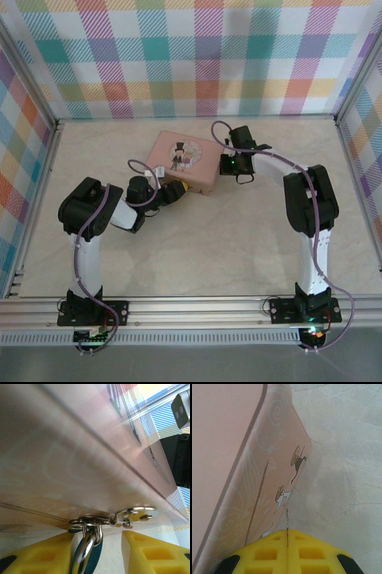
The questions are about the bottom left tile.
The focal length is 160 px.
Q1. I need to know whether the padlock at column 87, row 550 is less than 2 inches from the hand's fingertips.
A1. Yes.

